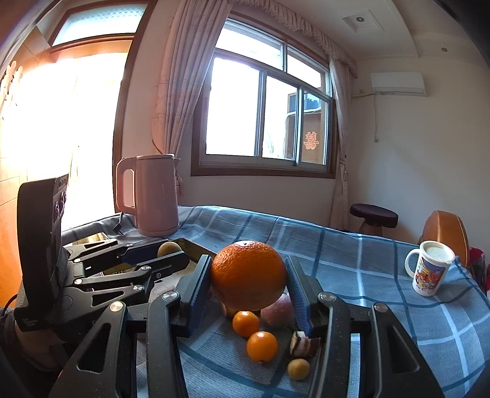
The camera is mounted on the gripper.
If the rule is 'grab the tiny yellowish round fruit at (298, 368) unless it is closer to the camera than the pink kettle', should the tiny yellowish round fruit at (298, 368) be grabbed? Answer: No.
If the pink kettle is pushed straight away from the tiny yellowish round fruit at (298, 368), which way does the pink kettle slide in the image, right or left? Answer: Left.
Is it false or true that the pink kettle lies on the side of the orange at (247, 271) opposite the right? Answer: True.
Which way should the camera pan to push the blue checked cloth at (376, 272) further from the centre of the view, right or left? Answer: Left.
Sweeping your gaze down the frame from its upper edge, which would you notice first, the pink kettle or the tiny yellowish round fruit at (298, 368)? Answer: The pink kettle.
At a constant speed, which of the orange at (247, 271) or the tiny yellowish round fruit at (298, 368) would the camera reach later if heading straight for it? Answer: The tiny yellowish round fruit.
